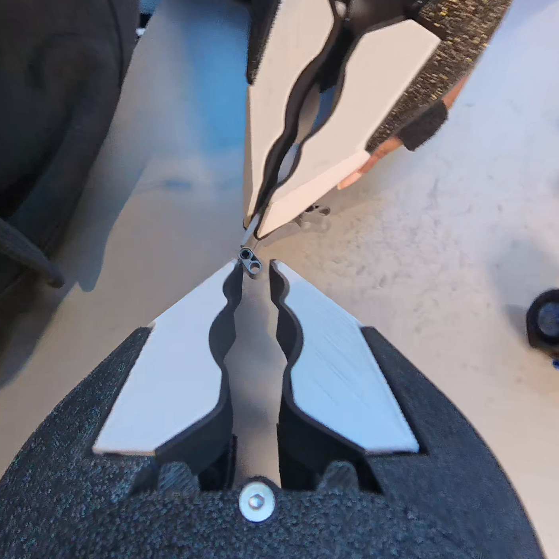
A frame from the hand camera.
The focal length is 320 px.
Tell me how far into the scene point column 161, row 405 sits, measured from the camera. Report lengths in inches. ~2.7 in
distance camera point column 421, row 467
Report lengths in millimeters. ~60 mm
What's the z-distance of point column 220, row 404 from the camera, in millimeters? ~69 mm
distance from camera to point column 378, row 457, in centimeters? ~6.2 cm
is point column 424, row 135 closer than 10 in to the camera yep
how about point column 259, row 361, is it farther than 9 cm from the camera yep
